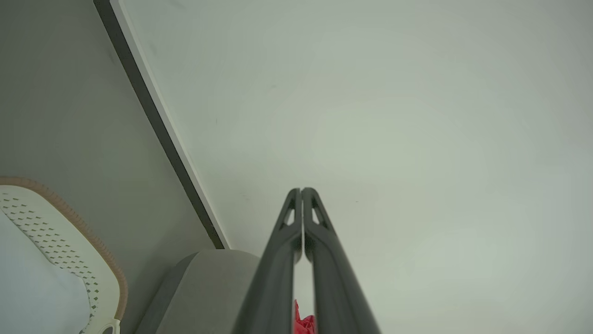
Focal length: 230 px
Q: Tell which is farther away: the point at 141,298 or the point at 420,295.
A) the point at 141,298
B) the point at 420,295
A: B) the point at 420,295
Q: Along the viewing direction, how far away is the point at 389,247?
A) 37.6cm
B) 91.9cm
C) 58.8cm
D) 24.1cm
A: B) 91.9cm
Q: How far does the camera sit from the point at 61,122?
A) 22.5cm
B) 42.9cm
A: B) 42.9cm
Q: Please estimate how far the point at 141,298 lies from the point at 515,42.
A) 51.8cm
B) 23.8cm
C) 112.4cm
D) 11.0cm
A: C) 112.4cm
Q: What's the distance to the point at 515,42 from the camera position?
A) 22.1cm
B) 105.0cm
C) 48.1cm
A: C) 48.1cm
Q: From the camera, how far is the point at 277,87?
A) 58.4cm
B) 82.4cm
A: A) 58.4cm
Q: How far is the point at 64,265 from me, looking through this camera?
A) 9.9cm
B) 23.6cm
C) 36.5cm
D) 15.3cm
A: C) 36.5cm
